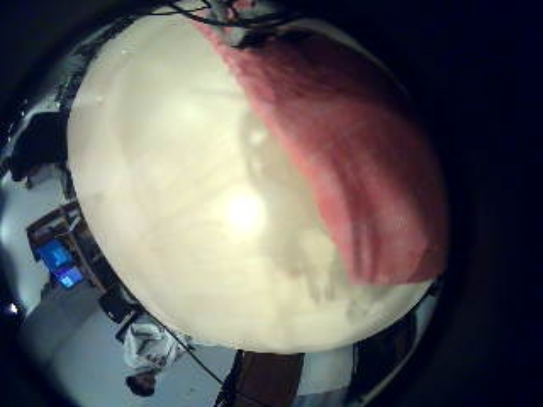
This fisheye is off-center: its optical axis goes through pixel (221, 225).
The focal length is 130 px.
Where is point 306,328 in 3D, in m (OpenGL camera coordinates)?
(0.077, -0.094, -0.081)

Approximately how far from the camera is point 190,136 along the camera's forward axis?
0.053 meters

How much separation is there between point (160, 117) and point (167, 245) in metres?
0.089

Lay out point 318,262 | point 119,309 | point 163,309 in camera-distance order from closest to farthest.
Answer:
point 318,262 < point 163,309 < point 119,309

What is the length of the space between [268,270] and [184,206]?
0.063m

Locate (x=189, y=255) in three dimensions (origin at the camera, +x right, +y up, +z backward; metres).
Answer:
(-0.024, -0.022, -0.090)

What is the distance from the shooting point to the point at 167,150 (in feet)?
0.199

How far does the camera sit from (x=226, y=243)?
0.237ft

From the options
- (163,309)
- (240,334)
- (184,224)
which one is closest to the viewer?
(184,224)

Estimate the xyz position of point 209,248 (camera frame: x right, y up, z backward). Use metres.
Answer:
(-0.008, -0.014, -0.079)

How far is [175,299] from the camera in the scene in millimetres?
144

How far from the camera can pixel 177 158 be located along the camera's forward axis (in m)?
0.061

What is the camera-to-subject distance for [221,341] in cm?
17.1

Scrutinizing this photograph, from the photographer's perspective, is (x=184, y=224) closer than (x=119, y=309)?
Yes

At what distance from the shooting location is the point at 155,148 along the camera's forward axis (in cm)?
6.3

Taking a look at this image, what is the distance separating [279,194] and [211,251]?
53mm

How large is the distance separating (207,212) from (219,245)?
0.021 m

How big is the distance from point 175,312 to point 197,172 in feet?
0.709

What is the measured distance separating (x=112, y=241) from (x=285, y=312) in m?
0.238

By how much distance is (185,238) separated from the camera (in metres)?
0.084

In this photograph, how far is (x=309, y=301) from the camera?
6.7 cm

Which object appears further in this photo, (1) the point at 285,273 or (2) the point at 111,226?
(2) the point at 111,226

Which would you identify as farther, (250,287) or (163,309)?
(163,309)
